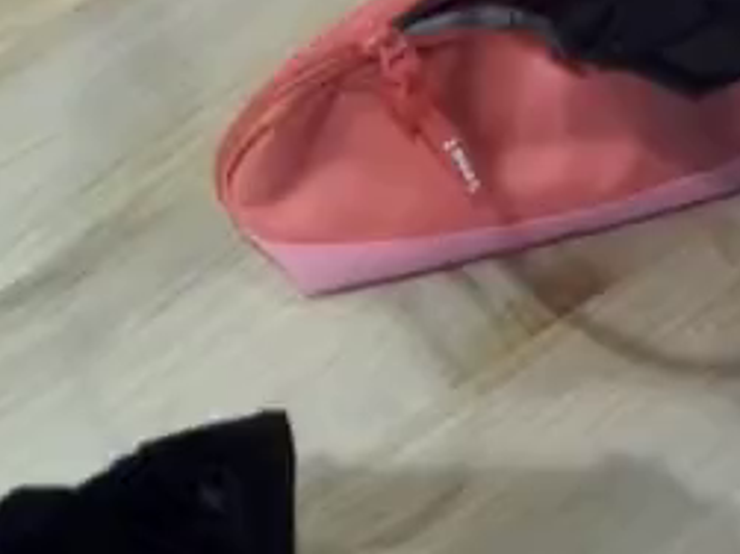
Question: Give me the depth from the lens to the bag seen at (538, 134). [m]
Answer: 0.376 meters

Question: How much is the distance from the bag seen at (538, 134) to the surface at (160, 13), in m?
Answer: 0.183 meters

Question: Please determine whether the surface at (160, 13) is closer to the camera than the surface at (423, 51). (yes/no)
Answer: no

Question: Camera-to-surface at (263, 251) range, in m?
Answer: 0.414 meters

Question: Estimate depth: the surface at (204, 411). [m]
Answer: 0.421 meters

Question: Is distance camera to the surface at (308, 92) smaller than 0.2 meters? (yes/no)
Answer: no

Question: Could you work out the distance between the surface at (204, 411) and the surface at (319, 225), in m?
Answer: 0.090 meters

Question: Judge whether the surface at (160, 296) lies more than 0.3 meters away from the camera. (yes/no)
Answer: yes

